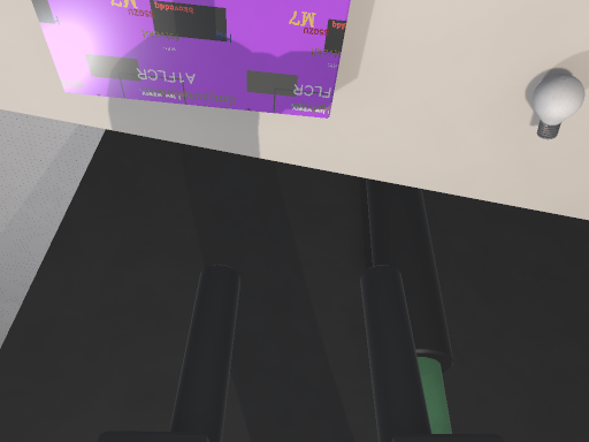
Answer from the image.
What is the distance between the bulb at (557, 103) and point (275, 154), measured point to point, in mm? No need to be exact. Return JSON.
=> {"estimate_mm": 178}
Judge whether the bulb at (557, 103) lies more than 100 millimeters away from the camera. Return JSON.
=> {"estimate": true}
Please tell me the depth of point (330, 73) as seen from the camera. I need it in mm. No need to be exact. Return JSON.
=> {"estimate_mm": 245}
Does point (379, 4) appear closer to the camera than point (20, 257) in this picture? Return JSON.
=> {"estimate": true}
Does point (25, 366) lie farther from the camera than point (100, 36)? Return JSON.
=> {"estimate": true}
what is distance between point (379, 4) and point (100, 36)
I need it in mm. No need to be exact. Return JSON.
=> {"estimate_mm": 148}
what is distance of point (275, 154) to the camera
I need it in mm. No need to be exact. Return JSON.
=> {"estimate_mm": 325}
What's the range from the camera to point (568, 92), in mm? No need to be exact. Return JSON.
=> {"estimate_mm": 249}
